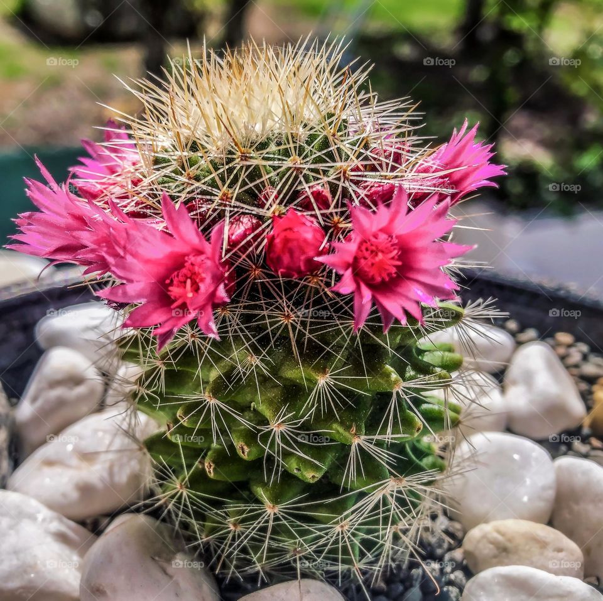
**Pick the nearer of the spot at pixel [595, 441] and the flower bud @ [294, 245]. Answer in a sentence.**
Of the two, the spot at pixel [595, 441] and the flower bud @ [294, 245], the one nearest the camera is the flower bud @ [294, 245].

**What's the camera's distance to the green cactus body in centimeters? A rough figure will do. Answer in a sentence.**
The green cactus body has a depth from the camera of 16 centimeters.

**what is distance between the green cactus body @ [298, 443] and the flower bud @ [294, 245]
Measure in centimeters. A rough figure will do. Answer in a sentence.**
The 3D distance between the green cactus body @ [298, 443] and the flower bud @ [294, 245] comes to 3 centimeters.

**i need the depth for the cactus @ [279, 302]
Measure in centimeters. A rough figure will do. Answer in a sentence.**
The distance between the lens and the cactus @ [279, 302] is 15 centimeters.

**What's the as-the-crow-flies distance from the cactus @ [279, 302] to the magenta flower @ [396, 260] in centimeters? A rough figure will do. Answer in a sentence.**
distance from the cactus @ [279, 302] to the magenta flower @ [396, 260] is roughly 2 centimeters

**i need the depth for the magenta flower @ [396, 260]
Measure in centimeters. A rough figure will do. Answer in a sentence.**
The magenta flower @ [396, 260] has a depth from the camera of 14 centimeters.

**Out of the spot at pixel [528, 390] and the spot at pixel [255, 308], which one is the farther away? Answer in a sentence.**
Comparing how far the spot at pixel [528, 390] and the spot at pixel [255, 308] are from the camera, the farther is the spot at pixel [528, 390].

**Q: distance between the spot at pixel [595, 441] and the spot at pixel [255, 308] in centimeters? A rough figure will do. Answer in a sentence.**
Taking depth into account, the spot at pixel [595, 441] and the spot at pixel [255, 308] are 10 centimeters apart.

